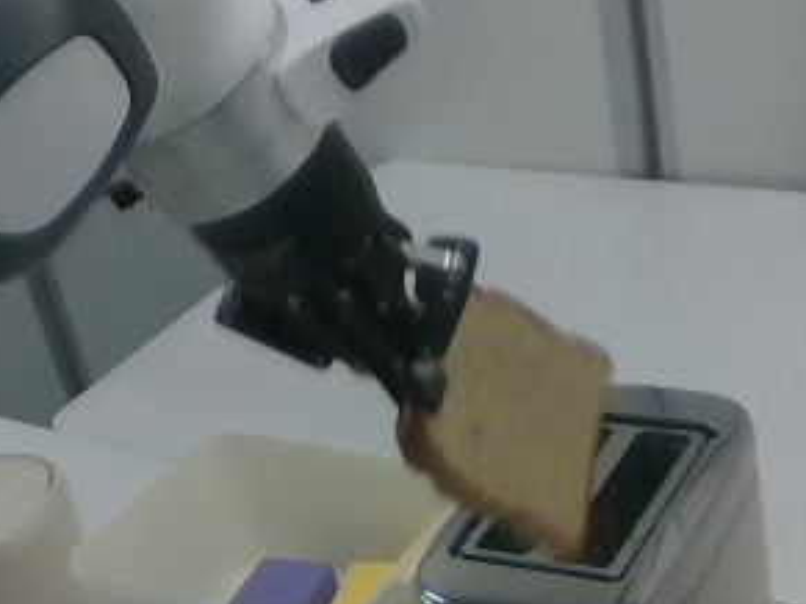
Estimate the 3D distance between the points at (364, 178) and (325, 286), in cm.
5.7
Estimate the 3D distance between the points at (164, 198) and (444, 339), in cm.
15.4
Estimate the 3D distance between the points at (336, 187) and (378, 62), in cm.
5.2
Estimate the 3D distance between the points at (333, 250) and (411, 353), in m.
0.095
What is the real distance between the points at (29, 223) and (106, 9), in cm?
7.5
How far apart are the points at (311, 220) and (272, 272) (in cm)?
2.9
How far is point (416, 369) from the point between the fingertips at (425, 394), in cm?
3.3
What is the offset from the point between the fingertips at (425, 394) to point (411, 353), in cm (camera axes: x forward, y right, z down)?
-4.4, -0.9, -1.7
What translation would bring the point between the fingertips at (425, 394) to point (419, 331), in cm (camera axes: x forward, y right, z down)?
-5.2, -0.5, -2.6
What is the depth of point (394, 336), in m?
0.743
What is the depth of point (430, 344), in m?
0.742
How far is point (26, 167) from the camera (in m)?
0.545
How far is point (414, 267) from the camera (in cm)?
70.9
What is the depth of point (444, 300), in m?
0.711
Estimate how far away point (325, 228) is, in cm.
66.9
